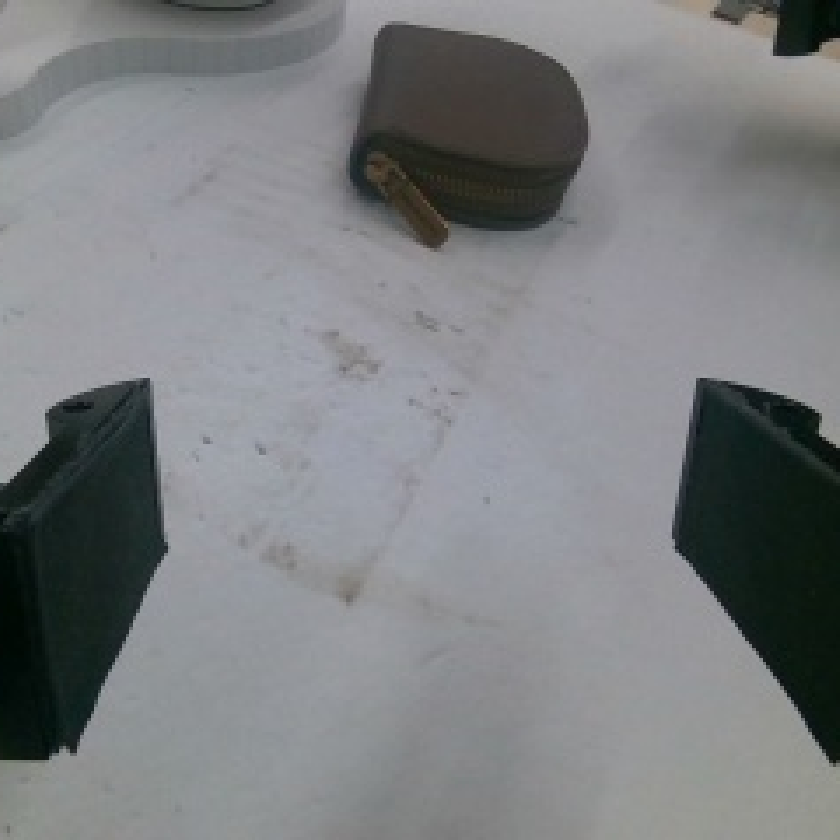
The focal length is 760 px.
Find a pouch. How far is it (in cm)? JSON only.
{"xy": [474, 127], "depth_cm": 27.3}
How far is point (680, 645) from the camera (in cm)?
17.7
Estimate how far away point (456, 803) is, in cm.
14.7
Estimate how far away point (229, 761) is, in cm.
14.5
